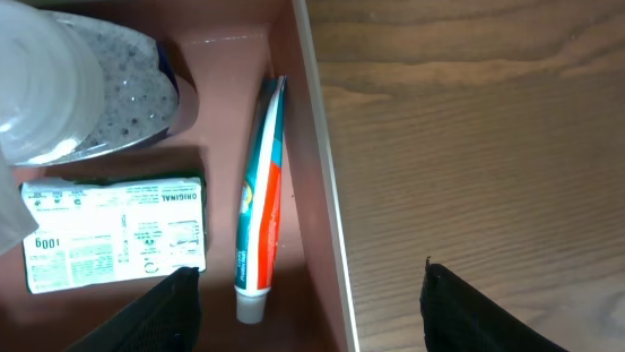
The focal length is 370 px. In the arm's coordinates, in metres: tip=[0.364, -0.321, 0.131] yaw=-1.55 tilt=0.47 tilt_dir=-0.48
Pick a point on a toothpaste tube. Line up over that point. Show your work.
Toothpaste tube: pixel (257, 242)
Spot straight below the gripper: (253, 207)
Gap right in the image ≈ 0.003 m
Gap up in the image ≈ -0.020 m
Image right, in the arm's axes = (cos(yaw), sin(yaw)) = (cos(-1.55), sin(-1.55)) = (0.021, -1.000)
Image up, in the arm's axes = (-sin(yaw), cos(yaw)) = (1.000, 0.021)
Move = gap right × image right + gap up × image up = 0.003 × (0.021, -1.000) + (-0.020) × (1.000, 0.021) = (-0.020, -0.003) m
Goal = tip + move = (0.364, -0.321) + (-0.020, -0.003) = (0.344, -0.324) m
Distance to move = √((-0.020)² + (-0.003)²) = 0.02022 m
Already lined up (within 0.02 m)? 0.02022 ≥ 0.02, so no
